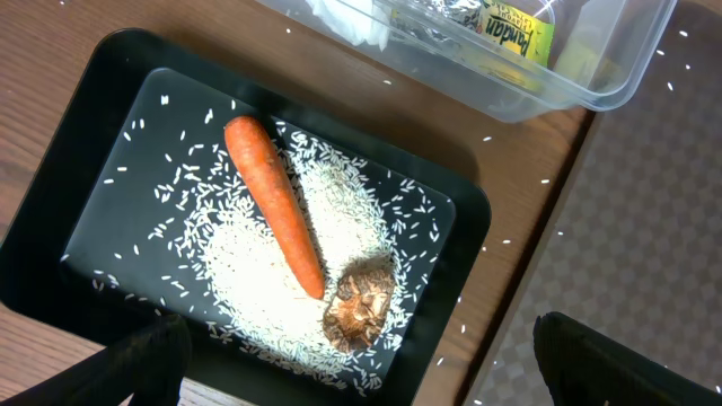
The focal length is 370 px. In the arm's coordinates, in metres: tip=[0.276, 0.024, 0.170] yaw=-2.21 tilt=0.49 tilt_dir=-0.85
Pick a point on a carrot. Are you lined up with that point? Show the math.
Carrot: at (249, 144)
Going straight down, the gripper lands at: (334, 253)
Gap right in the picture ≈ -0.058 m
Gap up in the picture ≈ 0.074 m
Picture right, in the arm's axes = (cos(yaw), sin(yaw)) = (cos(-2.21), sin(-2.21)) = (-0.597, -0.803)
Picture up, in the arm's axes = (-sin(yaw), cos(yaw)) = (0.803, -0.597)
Move = gap right × picture right + gap up × picture up = -0.058 × (-0.597, -0.803) + 0.074 × (0.803, -0.597) = (0.094, 0.002) m
New position = tip + move = (0.276, 0.024) + (0.094, 0.002) = (0.370, 0.026) m
Distance to move = √(0.094² + 0.002²) = 0.094 m
Lined up (within 0.02 m)? 0.094 ≥ 0.02, so no
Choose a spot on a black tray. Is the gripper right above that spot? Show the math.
Black tray: at (129, 72)
Going straight down, the gripper lands at: (334, 253)
Gap right in the picture ≈ -0.142 m
Gap up in the picture ≈ 0.124 m
Picture right, in the arm's axes = (cos(yaw), sin(yaw)) = (cos(-2.21), sin(-2.21)) = (-0.597, -0.803)
Picture up, in the arm's axes = (-sin(yaw), cos(yaw)) = (0.803, -0.597)
Move = gap right × picture right + gap up × picture up = -0.142 × (-0.597, -0.803) + 0.124 × (0.803, -0.597) = (0.184, 0.040) m
New position = tip + move = (0.276, 0.024) + (0.184, 0.040) = (0.460, 0.064) m
Distance to move = √(0.184² + 0.040²) = 0.188 m
Lined up (within 0.02 m)? 0.188 ≥ 0.02, so no
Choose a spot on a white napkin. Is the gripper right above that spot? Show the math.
White napkin: at (350, 21)
Going straight down, the gripper lands at: (334, 253)
Gap right in the picture ≈ 0.007 m
Gap up in the picture ≈ 0.157 m
Picture right, in the arm's axes = (cos(yaw), sin(yaw)) = (cos(-2.21), sin(-2.21)) = (-0.597, -0.803)
Picture up, in the arm's axes = (-sin(yaw), cos(yaw)) = (0.803, -0.597)
Move = gap right × picture right + gap up × picture up = 0.007 × (-0.597, -0.803) + 0.157 × (0.803, -0.597) = (0.122, -0.099) m
New position = tip + move = (0.276, 0.024) + (0.122, -0.099) = (0.398, -0.075) m
Distance to move = √(0.122² + (-0.099)²) = 0.157 m
Lined up (within 0.02 m)? 0.157 ≥ 0.02, so no
